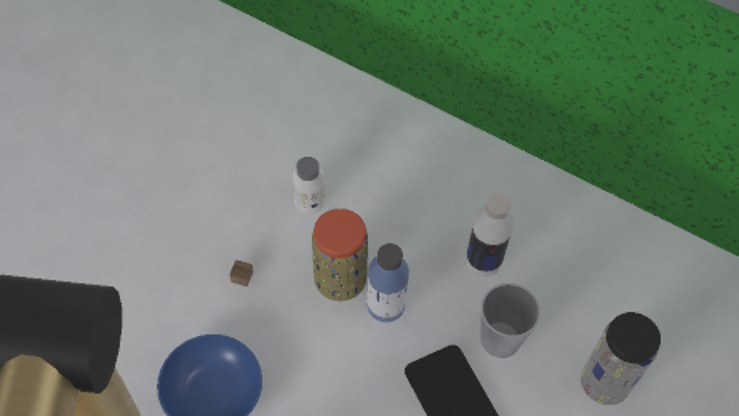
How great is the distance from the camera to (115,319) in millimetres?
567

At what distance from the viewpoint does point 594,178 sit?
162.6cm

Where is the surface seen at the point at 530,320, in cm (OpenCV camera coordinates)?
(19.7, 13.8, 122.4)

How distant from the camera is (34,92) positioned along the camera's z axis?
1.457 m

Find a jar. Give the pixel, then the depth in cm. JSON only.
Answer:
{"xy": [621, 357], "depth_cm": 111.2}

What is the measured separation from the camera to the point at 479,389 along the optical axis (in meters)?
1.229

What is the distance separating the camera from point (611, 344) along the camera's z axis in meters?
1.114

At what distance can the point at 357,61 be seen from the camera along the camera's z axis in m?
1.738

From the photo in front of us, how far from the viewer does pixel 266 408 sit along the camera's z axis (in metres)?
1.219

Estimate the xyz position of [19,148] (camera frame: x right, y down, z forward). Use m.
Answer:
(-0.500, -0.086, 1.407)

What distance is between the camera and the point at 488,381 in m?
1.244

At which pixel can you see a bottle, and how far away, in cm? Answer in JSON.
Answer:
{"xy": [309, 186], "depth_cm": 130.5}
